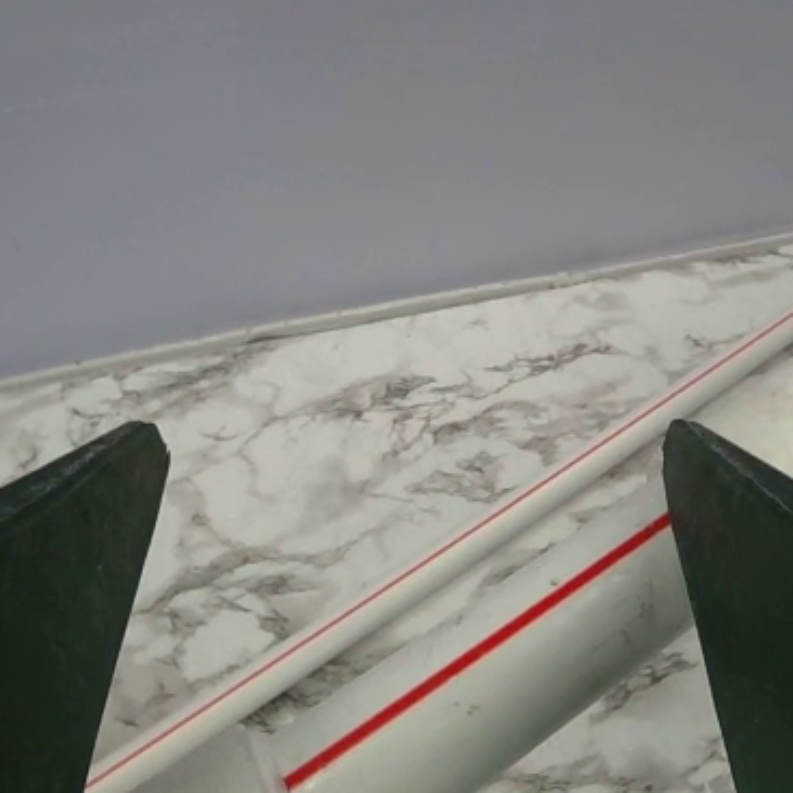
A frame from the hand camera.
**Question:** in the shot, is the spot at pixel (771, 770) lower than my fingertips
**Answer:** Yes

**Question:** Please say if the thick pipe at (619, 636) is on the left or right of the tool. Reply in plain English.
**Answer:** Right!

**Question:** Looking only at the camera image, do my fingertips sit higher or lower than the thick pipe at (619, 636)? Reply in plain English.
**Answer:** In the camera image, the fingertips appear higher than the thick pipe at (619, 636).

